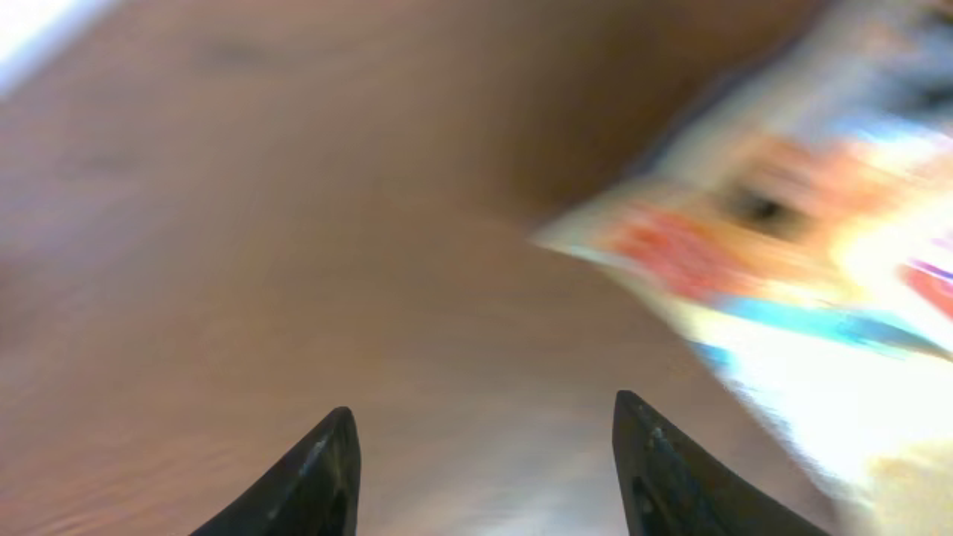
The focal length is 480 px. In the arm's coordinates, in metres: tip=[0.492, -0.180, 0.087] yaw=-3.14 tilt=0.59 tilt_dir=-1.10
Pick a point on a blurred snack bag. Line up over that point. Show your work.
Blurred snack bag: pixel (806, 268)
Spot straight below the gripper: (546, 378)
Offset right in the image: about 0.089 m
Offset up in the image: about 0.041 m
Image right, in the arm's axes = (cos(yaw), sin(yaw)) = (cos(-3.14), sin(-3.14)) = (-1.000, -0.002)
Image up, in the arm's axes = (-sin(yaw), cos(yaw)) = (0.002, -1.000)
Move = offset right * image right + offset up * image up = 0.089 * (-1.000, -0.002) + 0.041 * (0.002, -1.000) = (-0.089, -0.041) m
Goal = tip + move = (0.492, -0.180) + (-0.089, -0.041) = (0.403, -0.221) m
Distance to move = sqrt((-0.089)^2 + (-0.041)^2) = 0.098 m
Lined up before moving (within 0.02 m)? 0.098 >= 0.02, so no
